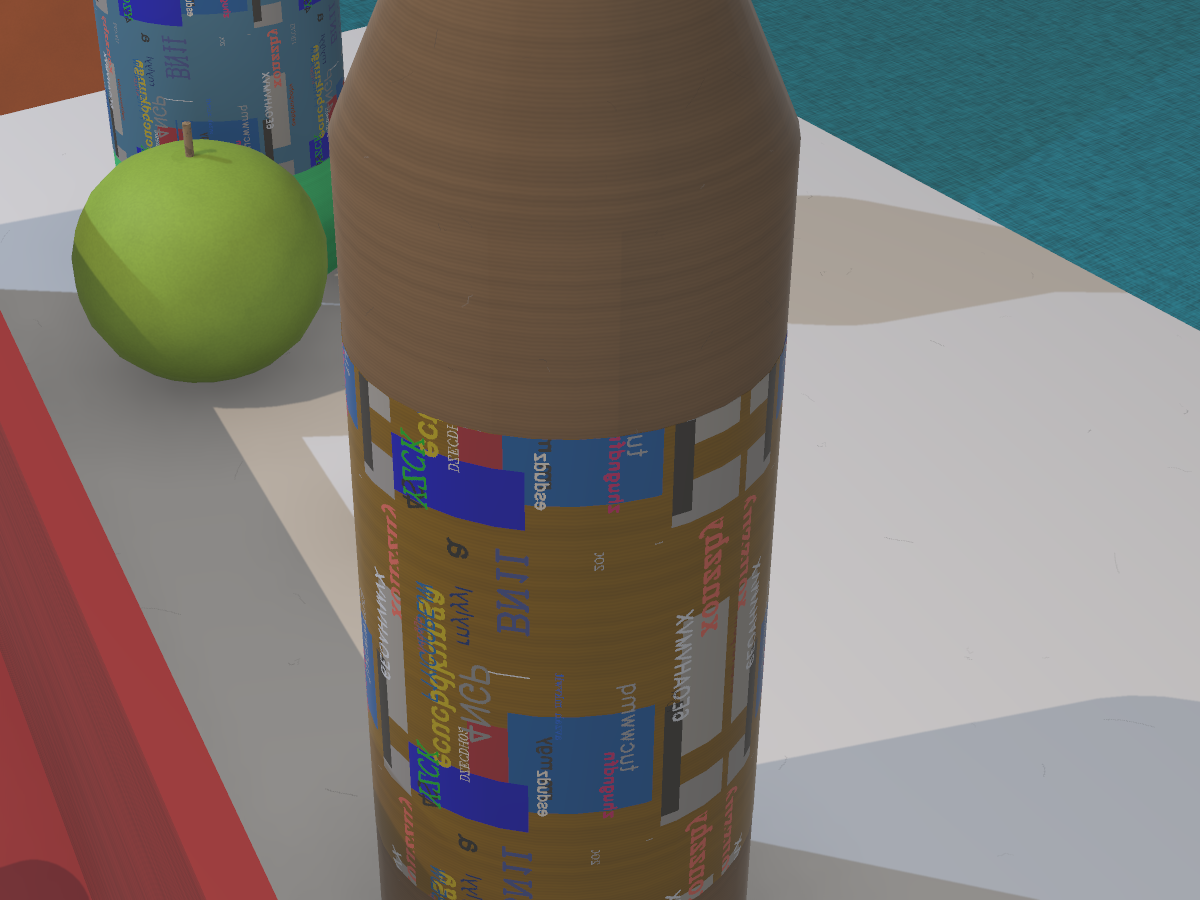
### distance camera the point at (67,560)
Approx. 13 inches.

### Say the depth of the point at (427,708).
Approx. 14 inches.

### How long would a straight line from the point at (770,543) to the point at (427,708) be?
Approx. 3 inches.

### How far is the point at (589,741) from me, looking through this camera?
Approx. 14 inches.

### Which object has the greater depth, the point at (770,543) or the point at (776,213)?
The point at (770,543).

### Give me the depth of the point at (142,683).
Approx. 12 inches.

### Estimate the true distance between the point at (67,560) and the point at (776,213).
Approx. 5 inches.

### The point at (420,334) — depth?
Approx. 12 inches.

